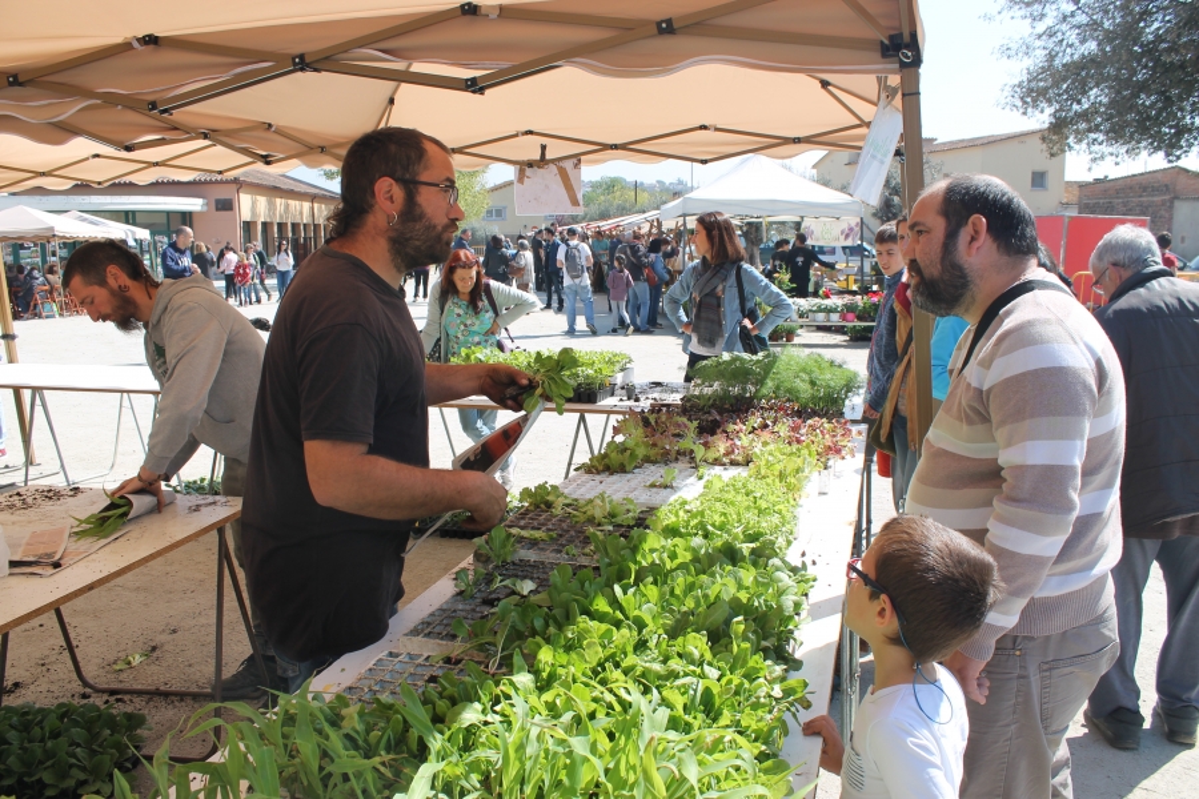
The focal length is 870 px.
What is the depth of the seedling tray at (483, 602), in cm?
232.8
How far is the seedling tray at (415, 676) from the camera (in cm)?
195.7
